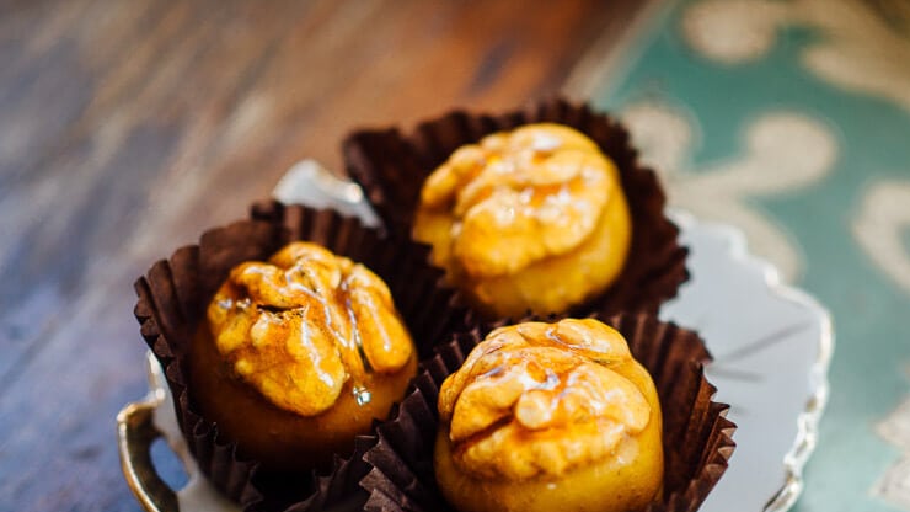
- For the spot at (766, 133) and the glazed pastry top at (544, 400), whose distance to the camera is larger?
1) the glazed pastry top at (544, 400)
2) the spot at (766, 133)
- 2
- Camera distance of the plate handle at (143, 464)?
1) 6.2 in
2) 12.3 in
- 2
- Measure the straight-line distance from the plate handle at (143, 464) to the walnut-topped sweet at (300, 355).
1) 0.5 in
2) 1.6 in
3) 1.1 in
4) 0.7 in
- 2
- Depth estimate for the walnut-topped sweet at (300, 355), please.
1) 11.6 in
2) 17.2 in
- 1
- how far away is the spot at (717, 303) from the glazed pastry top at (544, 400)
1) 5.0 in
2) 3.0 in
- 2
